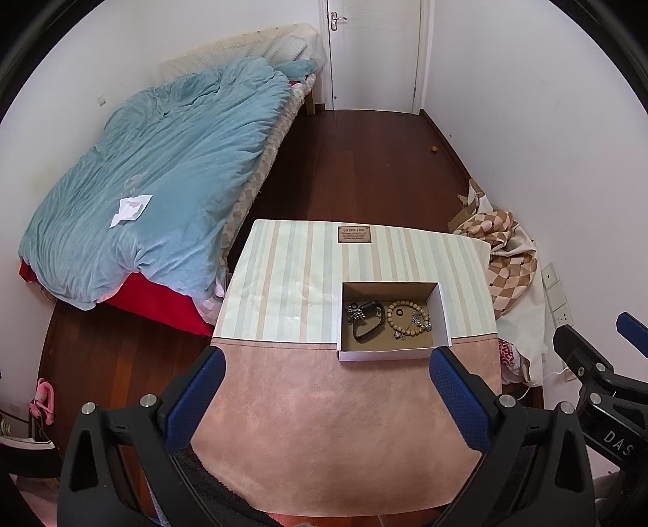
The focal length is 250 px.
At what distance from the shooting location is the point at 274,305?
0.48 meters

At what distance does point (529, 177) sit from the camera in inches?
28.63

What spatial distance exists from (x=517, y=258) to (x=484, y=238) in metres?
0.15

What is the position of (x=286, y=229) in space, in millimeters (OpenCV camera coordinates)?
(-94, -109, 582)

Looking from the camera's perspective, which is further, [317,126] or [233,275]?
[317,126]

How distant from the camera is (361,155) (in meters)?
1.53

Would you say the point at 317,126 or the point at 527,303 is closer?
the point at 527,303

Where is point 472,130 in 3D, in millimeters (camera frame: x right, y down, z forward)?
(905, -886, 1143)

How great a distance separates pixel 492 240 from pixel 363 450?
835 mm

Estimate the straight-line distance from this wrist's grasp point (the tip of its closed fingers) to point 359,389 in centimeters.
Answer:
30.3

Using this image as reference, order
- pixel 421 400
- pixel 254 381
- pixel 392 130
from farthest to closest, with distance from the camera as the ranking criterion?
1. pixel 392 130
2. pixel 254 381
3. pixel 421 400

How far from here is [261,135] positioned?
28.94 inches

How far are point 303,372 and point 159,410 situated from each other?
0.37m

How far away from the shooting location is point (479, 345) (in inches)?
15.89

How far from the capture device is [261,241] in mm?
567

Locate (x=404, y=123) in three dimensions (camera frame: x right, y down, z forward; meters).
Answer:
(0.704, -1.352, 1.853)

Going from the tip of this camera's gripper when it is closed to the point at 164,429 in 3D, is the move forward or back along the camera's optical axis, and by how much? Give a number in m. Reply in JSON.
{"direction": "back", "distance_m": 0.075}

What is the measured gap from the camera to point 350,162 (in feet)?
4.89

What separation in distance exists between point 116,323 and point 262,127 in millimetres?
1158

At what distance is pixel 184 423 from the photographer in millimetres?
66

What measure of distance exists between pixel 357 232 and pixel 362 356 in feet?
0.97

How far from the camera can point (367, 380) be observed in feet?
1.28

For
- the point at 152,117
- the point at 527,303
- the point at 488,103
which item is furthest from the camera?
the point at 152,117

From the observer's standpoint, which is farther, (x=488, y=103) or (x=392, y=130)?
(x=392, y=130)

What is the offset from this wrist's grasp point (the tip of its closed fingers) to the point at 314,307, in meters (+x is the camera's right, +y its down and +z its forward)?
(-0.022, 0.027, 0.341)

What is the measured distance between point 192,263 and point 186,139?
1.743 feet

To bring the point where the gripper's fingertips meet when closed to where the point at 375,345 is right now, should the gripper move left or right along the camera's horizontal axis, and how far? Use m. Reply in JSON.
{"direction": "right", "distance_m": 0.088}
